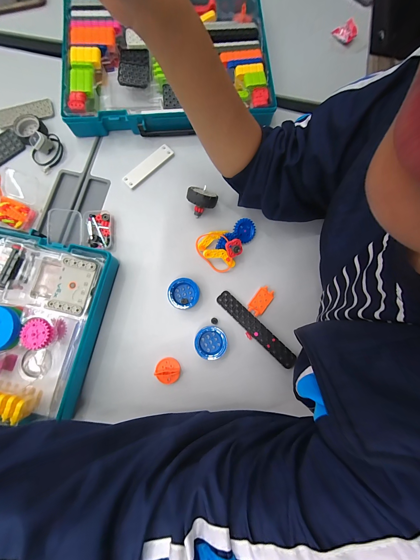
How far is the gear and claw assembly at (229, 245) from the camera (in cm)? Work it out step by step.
Edges: (196, 251), (255, 227)
True size ≈ 10.2 cm
Size in the image = √((255 - 196)² + (251 - 227)²) = 64 px
Focal length ≈ 220 px
Depth = focal length · true size / size in the image = 220 · 10.2 / 64 = 35.1 cm
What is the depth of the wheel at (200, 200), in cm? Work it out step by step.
Edges: (186, 197), (218, 197)
True size ≈ 5.2 cm
Size in the image = 218 - 186 = 32 px
Depth = focal length · true size / size in the image = 220 · 5.2 / 32 = 35.8 cm
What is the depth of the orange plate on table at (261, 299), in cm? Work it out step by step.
Edges: (269, 289), (252, 313)
True size ≈ 4.8 cm
Size in the image = √((269 - 252)² + (313 - 289)²) = 29 px
Depth = focal length · true size / size in the image = 220 · 4.8 / 29 = 36.4 cm
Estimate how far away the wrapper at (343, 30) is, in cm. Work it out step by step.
Edges: (335, 39), (356, 24)
True size ≈ 5.1 cm
Size in the image = √((356 - 335)² + (39 - 24)²) = 26 px
Depth = focal length · true size / size in the image = 220 · 5.1 / 26 = 43.2 cm
